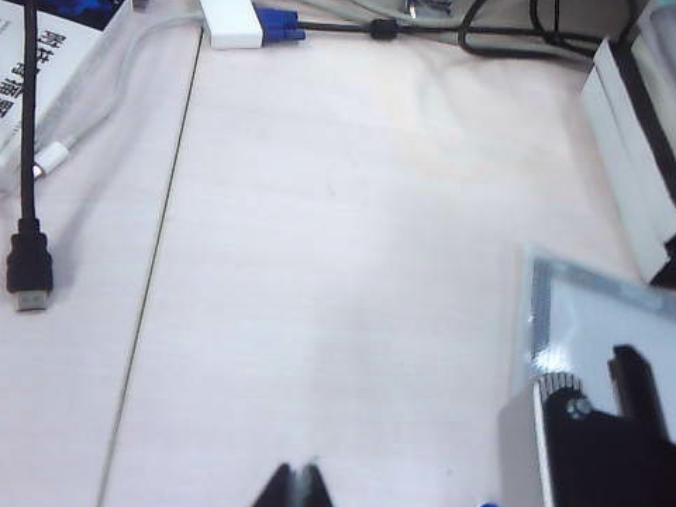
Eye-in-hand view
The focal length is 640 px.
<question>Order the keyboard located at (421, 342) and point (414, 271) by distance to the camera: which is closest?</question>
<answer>no keyboard in this image</answer>
<question>Give me the depth of the plug located at (28, 278). Use millimeters. Leave out the unit.</question>
<answer>315</answer>
